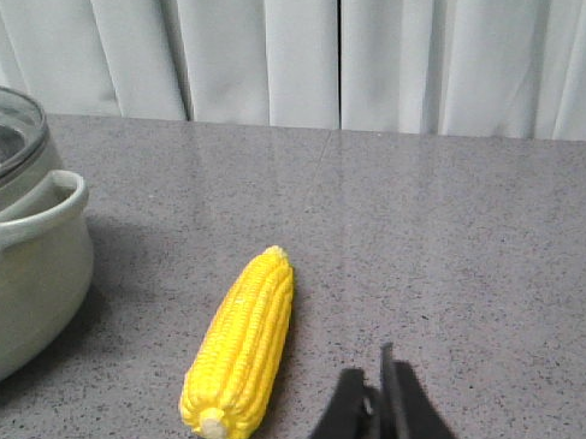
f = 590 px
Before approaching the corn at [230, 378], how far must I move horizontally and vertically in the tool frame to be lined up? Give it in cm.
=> The gripper should go 8.1cm to the left and 11.4cm down.
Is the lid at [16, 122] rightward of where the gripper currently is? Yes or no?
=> No.
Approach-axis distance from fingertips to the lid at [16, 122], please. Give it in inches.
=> I'd say 13.1in.
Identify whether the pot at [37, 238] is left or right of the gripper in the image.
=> Easy: left.
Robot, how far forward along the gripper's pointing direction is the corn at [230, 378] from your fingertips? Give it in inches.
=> Approx. 7.5in.
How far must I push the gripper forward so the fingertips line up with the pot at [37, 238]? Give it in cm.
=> Roughly 23.7cm ahead of the tips.
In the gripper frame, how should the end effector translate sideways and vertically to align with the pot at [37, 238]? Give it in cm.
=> In the gripper frame, pointing the fingers straight at the pot at [37, 238] calls for a shift of 20.1cm to the left and 4.8cm down.
